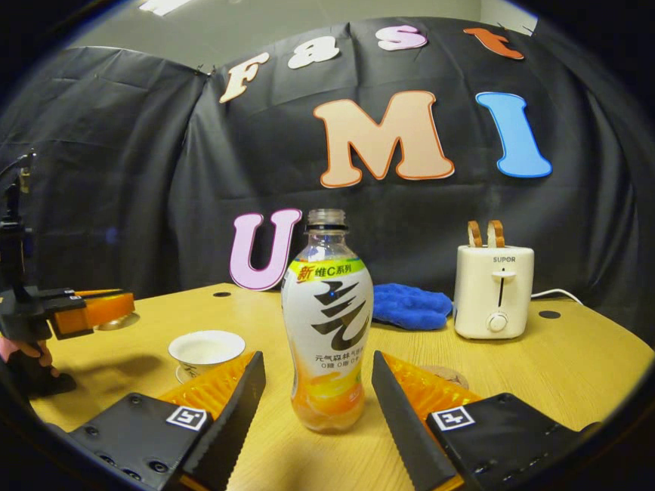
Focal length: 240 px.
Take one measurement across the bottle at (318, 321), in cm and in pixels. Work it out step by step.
Physical span: about 5.5 cm
Edge pixels: (284, 321), (370, 321)
Span in pixels = 370 - 284 = 86 px
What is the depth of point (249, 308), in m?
0.576
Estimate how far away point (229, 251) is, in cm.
90.8
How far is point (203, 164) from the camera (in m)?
0.939
